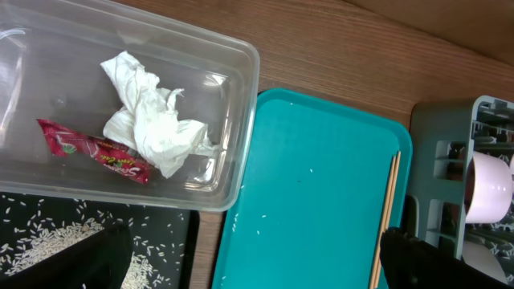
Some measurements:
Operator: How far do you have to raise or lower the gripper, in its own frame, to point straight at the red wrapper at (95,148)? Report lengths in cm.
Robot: The TCP, moving up or down in the gripper's own frame to center on the red wrapper at (95,148), needs to go 6.2 centimetres down.
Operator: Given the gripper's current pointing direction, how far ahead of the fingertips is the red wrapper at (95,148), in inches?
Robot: I'd say 7.6 inches.
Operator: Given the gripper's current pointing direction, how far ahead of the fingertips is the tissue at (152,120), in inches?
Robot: I'd say 8.5 inches.
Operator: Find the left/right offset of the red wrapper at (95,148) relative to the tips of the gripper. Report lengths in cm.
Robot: 18.6 centimetres left to line up with the red wrapper at (95,148).
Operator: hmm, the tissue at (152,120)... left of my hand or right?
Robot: Left, I think.
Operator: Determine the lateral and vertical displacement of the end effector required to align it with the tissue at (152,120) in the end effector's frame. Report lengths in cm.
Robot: In the gripper's frame, pointing the fingers straight at the tissue at (152,120) calls for a shift of 12.4 centimetres left and 3.7 centimetres down.
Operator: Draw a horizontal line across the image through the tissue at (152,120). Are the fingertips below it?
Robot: Yes.
